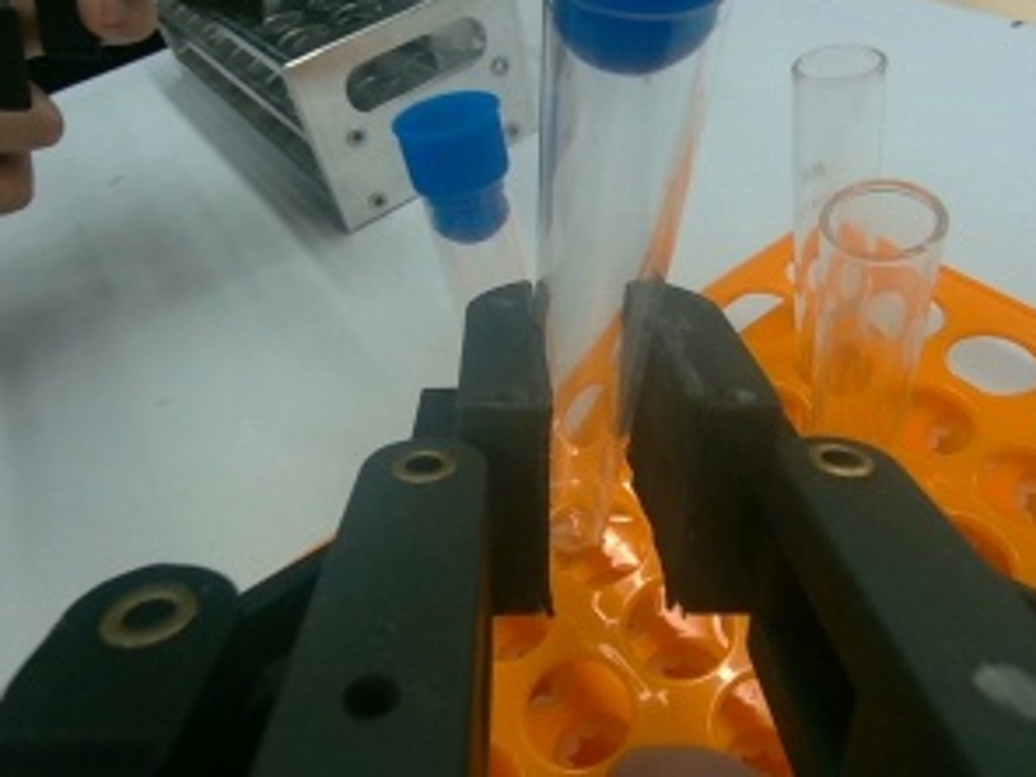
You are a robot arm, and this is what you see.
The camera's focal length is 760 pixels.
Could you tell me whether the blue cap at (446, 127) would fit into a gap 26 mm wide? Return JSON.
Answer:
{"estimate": true}
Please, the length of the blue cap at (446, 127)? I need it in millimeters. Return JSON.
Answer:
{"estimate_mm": 22}
